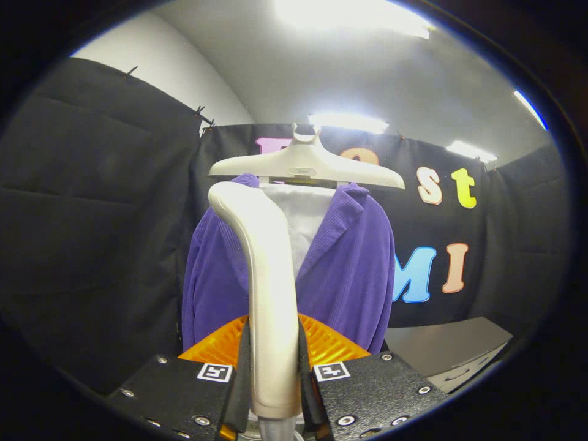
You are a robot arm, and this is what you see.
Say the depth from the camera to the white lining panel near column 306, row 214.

around 0.306 meters

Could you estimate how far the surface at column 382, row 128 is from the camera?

around 2.672 meters

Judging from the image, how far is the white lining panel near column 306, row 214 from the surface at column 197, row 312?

around 0.258 meters

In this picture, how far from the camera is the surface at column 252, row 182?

around 0.313 meters

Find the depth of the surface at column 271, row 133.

around 0.969 meters

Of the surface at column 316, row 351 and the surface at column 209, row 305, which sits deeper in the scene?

the surface at column 209, row 305

